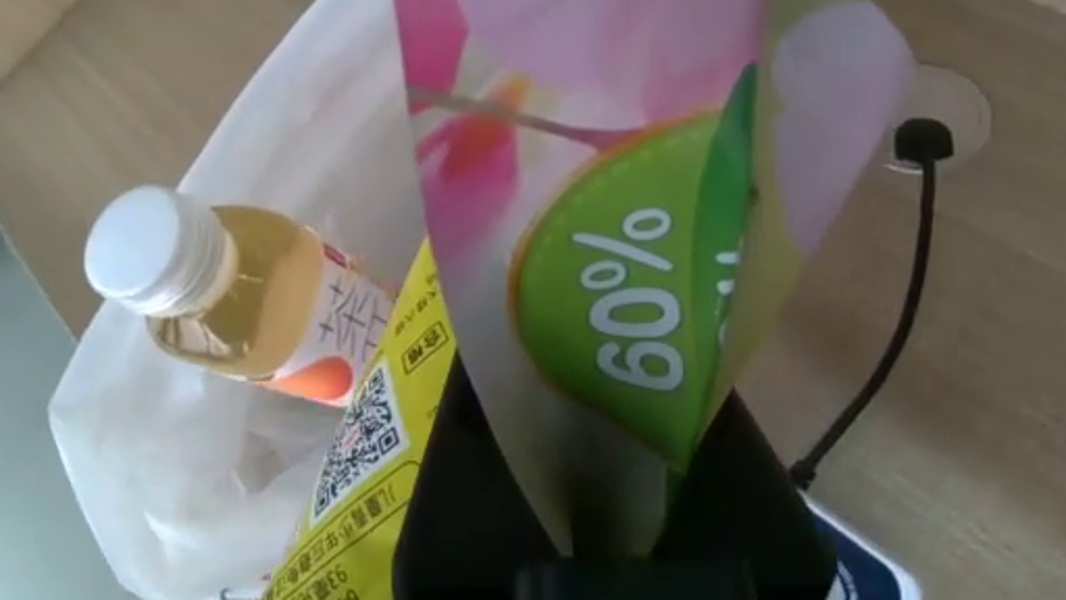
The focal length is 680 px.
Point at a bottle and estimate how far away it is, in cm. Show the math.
Position in the image: (261, 307)
Edges: (208, 367), (261, 209)
Size in the image = sqrt((261 - 208)**2 + (367 - 209)**2) = 167 px
Physical size ~ 5.9 cm
Distance = focal length * physical size / size in the image = 680 * 5.9 / 167 = 24.0 cm
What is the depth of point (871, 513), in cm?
27.2
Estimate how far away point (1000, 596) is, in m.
0.251
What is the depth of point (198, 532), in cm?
30.9
